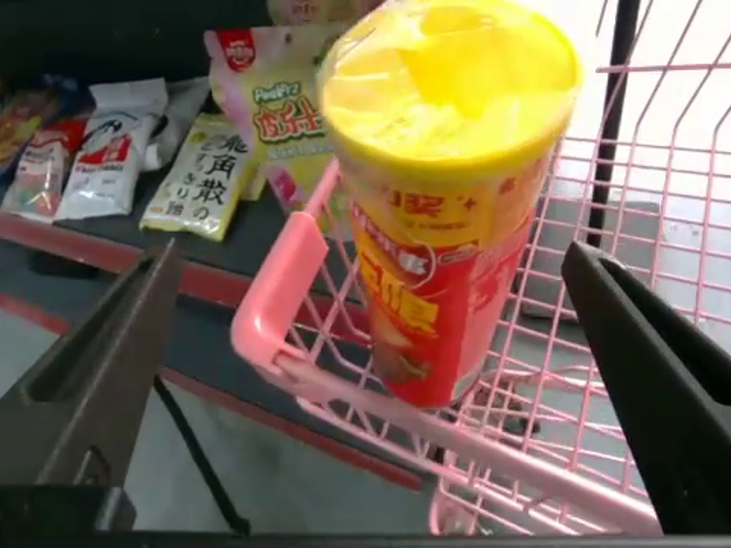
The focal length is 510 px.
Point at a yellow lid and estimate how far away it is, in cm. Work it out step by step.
Pixel: (450, 75)
Opposite edges: (322, 91), (576, 91)
Size in pixels = 576 - 322 = 254 px
Actual size ≈ 6.4 cm
Distance from the camera = focal length × actual size / size in pixels = 510 × 6.4 / 254 = 12.9 cm
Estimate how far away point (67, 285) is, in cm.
122.6
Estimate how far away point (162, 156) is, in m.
0.678
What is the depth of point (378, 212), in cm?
14.9
